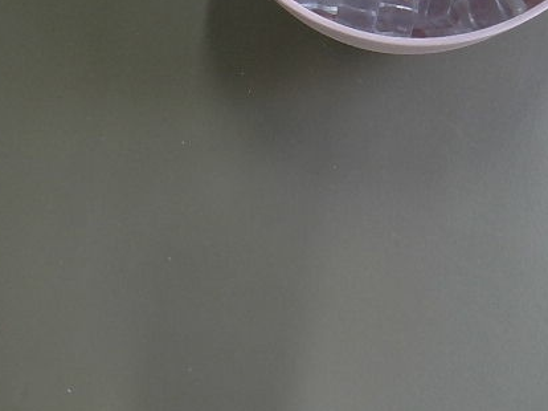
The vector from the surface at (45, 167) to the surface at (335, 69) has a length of 18 centimetres.
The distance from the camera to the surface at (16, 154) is 38 centimetres.
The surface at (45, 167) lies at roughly 37 centimetres from the camera.
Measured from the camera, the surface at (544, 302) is 34 centimetres away.
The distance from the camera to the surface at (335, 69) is 36 centimetres.
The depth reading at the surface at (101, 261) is 37 centimetres.
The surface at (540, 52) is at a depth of 35 centimetres.
